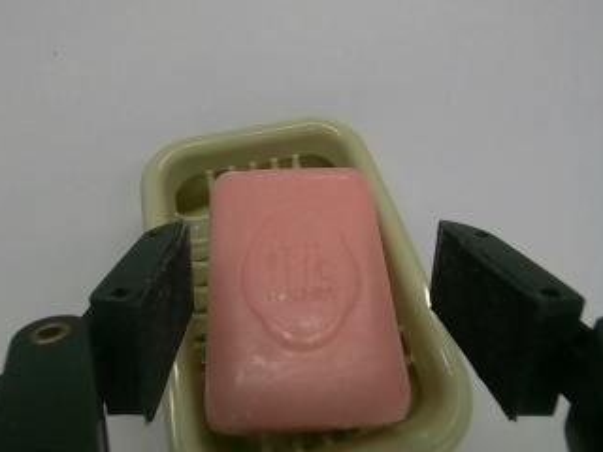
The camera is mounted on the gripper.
To crop the pink soap bar out of the photo while keeping the stamped oval emblem, which edge should you trim from: top or bottom?
bottom
Rejecting the object shown lower in the frame, which of the stamped oval emblem or the pink soap bar would be chosen?
the stamped oval emblem
